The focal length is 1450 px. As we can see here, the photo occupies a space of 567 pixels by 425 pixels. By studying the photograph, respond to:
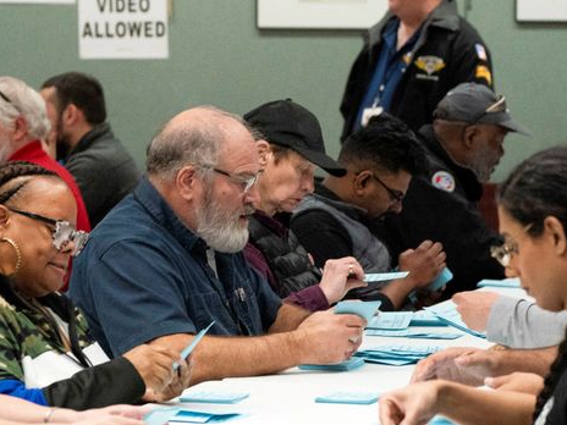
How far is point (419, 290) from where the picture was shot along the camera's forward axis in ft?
19.4

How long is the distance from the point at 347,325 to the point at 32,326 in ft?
2.94

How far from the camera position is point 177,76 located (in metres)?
8.58

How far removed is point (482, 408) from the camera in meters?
2.86

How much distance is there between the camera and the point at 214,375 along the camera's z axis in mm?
3812

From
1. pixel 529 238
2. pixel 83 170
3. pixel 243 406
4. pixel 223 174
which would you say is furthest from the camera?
pixel 83 170

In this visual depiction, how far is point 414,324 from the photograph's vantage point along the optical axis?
4.99 metres

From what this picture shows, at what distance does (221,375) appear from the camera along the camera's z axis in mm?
3822

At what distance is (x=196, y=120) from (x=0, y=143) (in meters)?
2.62

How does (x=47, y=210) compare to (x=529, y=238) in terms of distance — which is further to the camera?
(x=47, y=210)

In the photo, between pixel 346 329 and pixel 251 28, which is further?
pixel 251 28

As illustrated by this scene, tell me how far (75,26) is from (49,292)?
5.26 meters

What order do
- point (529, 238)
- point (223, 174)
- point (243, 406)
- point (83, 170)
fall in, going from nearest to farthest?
point (529, 238) → point (243, 406) → point (223, 174) → point (83, 170)

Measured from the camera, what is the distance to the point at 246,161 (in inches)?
166

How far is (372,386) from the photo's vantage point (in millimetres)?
3671

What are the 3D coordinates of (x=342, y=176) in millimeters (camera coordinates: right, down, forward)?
(240, -146, 5882)

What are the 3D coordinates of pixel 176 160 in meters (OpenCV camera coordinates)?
(-0.31, -0.15, 4.16)

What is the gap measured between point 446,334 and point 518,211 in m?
2.17

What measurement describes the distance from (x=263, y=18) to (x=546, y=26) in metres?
1.63

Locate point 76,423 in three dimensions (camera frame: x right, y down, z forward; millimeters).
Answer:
(-399, 406, 2789)

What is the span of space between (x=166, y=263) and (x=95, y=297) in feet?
0.71

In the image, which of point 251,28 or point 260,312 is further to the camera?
point 251,28

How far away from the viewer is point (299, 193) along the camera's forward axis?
17.3 ft
